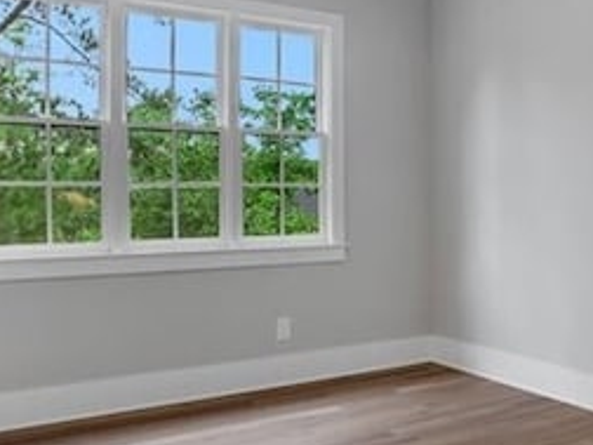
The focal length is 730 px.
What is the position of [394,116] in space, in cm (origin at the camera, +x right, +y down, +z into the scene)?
(66, -70, 477)

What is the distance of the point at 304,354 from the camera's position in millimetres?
4473

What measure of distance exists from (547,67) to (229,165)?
6.25 feet

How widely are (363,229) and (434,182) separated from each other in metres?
0.63

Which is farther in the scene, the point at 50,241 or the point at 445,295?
the point at 445,295

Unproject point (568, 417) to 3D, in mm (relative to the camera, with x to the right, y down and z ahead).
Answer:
(1385, 993, 3546)

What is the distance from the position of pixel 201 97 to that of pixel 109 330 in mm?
1365

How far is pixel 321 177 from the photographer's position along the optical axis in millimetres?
4607

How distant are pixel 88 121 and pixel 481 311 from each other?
8.29ft

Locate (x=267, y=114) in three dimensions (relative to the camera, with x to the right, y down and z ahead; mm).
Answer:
(-152, -653, 4450)

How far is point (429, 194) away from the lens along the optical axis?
490cm

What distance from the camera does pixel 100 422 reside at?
151 inches

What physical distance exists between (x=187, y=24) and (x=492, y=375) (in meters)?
2.74

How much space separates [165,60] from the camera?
417cm

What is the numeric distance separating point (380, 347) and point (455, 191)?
113 centimetres

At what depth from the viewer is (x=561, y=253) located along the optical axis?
12.6 ft

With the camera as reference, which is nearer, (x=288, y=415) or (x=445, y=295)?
(x=288, y=415)

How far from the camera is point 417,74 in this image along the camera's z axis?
15.9ft

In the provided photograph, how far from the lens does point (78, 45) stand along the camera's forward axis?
13.0 feet

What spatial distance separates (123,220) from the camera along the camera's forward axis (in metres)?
4.03
